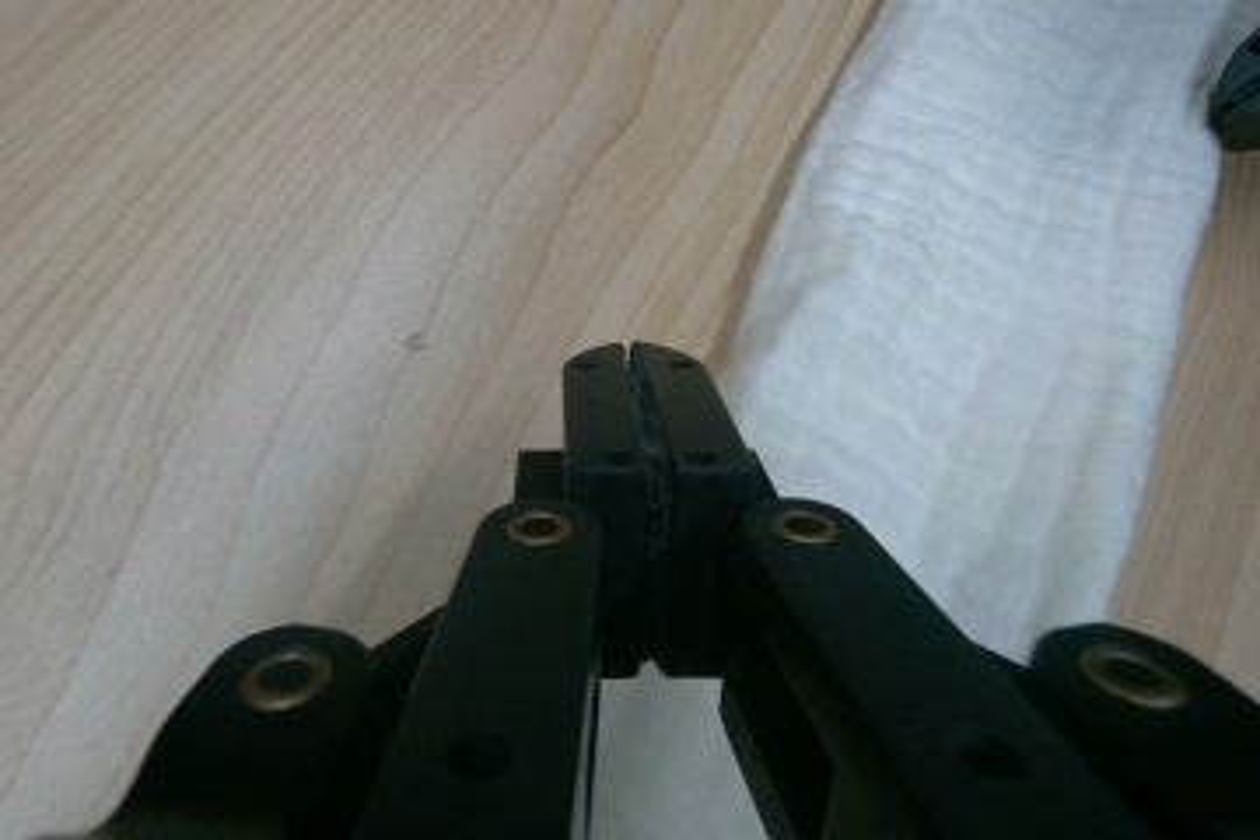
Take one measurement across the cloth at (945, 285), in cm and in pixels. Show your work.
Actual span ≈ 8.6 cm
Edges: (771, 243), (1173, 340)
Span in pixels = √((1173 − 771)² + (340 − 243)²) = 414 px
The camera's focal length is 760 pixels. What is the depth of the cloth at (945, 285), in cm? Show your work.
Distance from the camera = focal length × actual span ÷ span in pixels = 760 × 8.6 ÷ 414 = 15.8 cm
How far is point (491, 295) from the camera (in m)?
0.144
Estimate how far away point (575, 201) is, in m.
0.153
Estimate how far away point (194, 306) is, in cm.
13.8
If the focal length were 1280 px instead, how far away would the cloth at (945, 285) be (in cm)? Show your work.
Distance from the camera = focal length × actual span ÷ span in pixels = 1280 × 8.6 ÷ 414 = 26.6 cm
